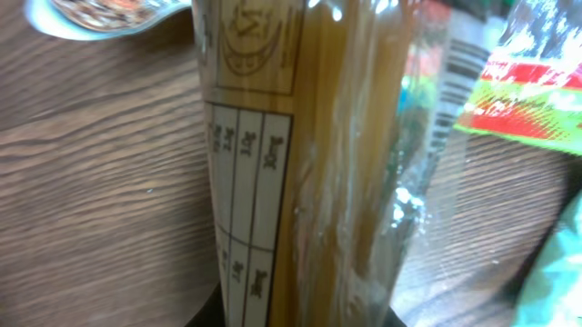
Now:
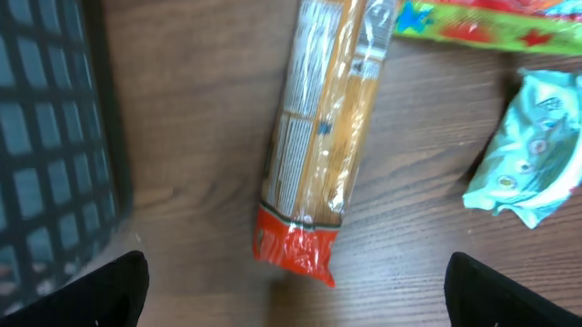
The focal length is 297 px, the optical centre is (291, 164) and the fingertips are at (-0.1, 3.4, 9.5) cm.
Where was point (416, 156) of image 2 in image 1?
[432, 289]
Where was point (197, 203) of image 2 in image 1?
out of view
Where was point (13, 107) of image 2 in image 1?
out of view
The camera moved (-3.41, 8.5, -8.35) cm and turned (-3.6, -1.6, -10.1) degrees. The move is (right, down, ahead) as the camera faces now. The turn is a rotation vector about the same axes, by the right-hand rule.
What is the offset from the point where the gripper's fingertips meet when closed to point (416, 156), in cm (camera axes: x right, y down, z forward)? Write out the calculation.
Same point in image 1: (432, 289)
Lens distortion: small
Without the rotation = (432, 289) rotated by (3.6, 1.6, 10.1) degrees = (416, 292)
Shift in y = 292 - 156 = 136 px
Pixels from centre = 292 - 164 = 128 px
Depth = (focal length * move down - pixels from centre * move ahead) / shift = (297 * 8.5 - 128 * (-8.35)) / 136 = (2524.5 - (-1068.8)) / 136 = 3593.3 / 136 = 26.4 cm
Right of the camera = (x - centre x) * depth / focal length = (416 - 291) * 26.4 / 297 = 11.1 cm
Down from the camera = (y - centre y) * depth / focal length = (156 - 164) * 26.4 / 297 = -0.7 cm
Offset = (right, down, depth) - fingertips = (11.1, -0.7, 26.4) - (-0.1, 3.4, 9.5) = (11.2, -4.1, 16.9) cm
Would closing now pinch that exact spot? no
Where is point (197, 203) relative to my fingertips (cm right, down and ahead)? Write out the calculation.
Same point in image 1: out of view, so can't triangulate
Depth by eye: about 28.9 cm
Right of the camera = (x - centre x) * depth / focal length = (197 - 291) * 28.9 / 297 = -9.1 cm
Down from the camera = (y - centre y) * depth / focal length = (203 - 164) * 28.9 / 297 = 3.8 cm
Offset = (right, down, depth) - fingertips = (-9.1, 3.8, 28.9) - (-0.1, 3.4, 9.5) = (-9.0, 0.4, 19.4) cm
Would closing now pinch that exact spot? no
